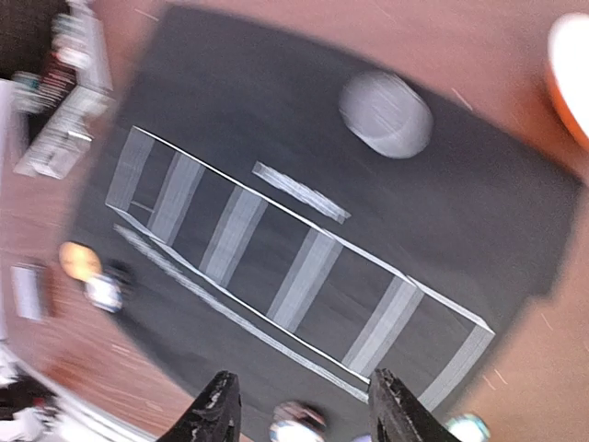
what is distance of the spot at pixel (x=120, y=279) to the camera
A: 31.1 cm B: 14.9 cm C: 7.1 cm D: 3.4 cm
A
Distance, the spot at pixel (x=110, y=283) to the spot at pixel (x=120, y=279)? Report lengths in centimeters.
1.3 cm.
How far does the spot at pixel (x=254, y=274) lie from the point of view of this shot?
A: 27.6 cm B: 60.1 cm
A
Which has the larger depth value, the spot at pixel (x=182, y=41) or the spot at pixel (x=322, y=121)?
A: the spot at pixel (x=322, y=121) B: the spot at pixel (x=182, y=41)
B
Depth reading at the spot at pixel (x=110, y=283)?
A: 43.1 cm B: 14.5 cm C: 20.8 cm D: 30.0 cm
D
